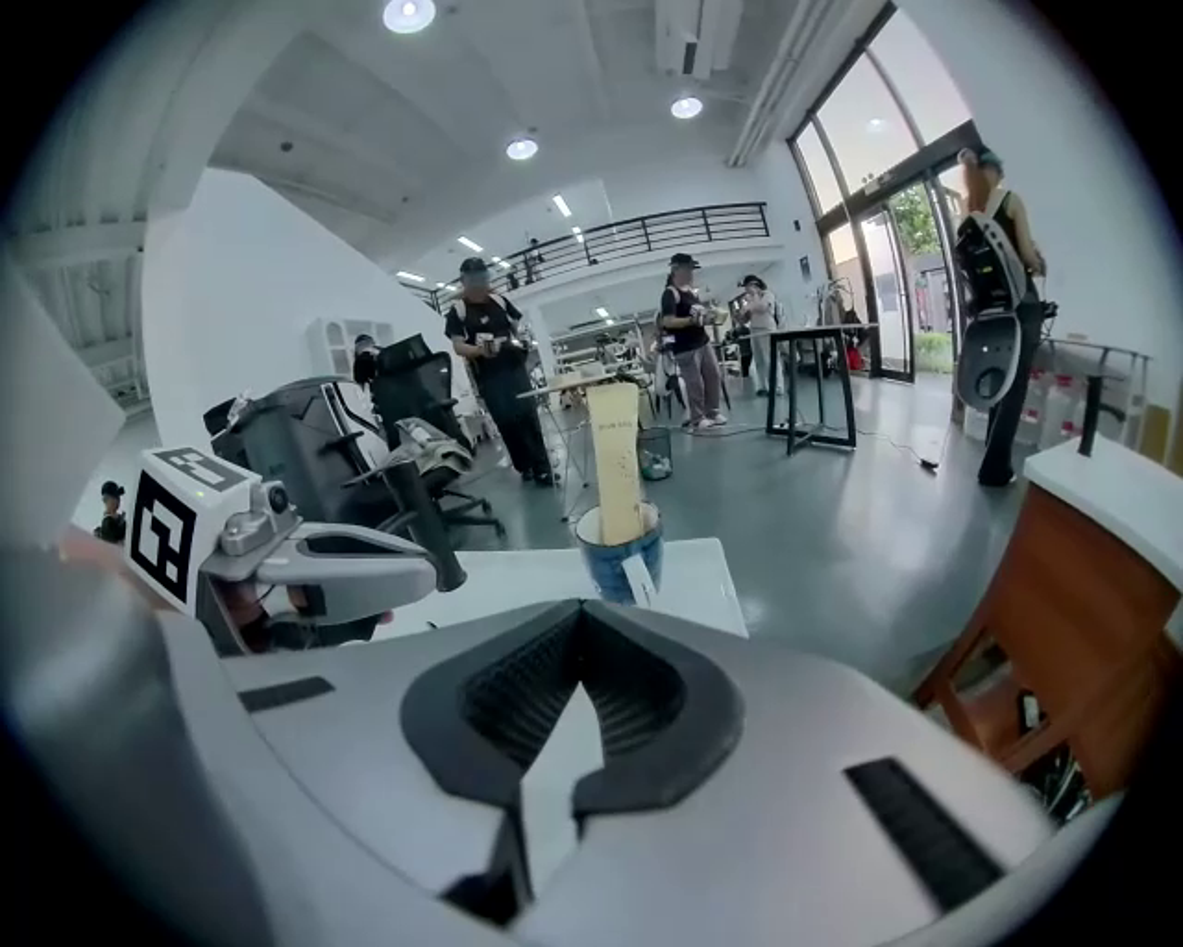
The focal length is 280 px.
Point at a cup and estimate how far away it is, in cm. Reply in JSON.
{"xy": [625, 574], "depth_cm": 20.8}
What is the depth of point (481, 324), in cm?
165.5
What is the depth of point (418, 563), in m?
0.16
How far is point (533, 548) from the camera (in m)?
1.25
